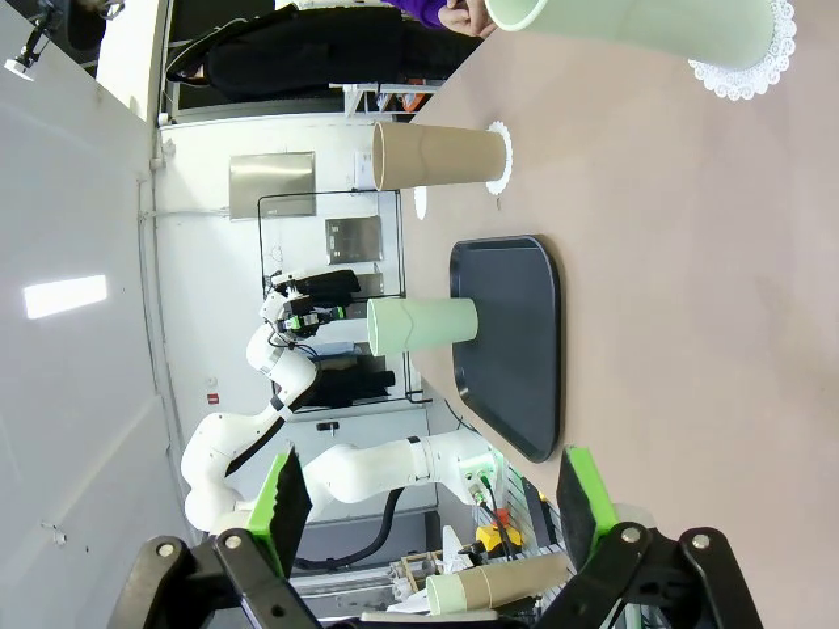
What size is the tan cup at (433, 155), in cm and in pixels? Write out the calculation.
Actual size ≈ 16.5 cm
Endpoints: (374, 155), (505, 155)
Size in pixels = 505 - 374 = 131 px
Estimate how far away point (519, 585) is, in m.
0.737
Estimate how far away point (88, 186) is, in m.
2.505
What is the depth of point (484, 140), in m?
0.561
